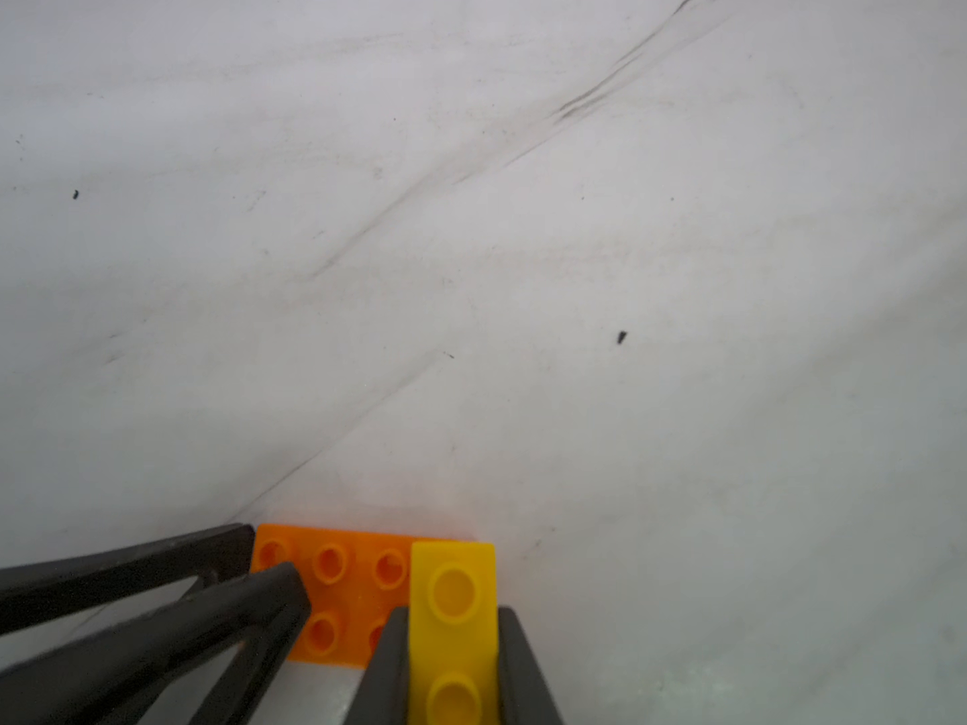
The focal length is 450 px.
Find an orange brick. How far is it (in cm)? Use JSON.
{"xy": [355, 565], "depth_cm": 11.5}
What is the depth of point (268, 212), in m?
0.164
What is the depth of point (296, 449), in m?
0.142
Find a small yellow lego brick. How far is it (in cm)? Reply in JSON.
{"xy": [454, 719], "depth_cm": 7.5}
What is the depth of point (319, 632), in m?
0.112
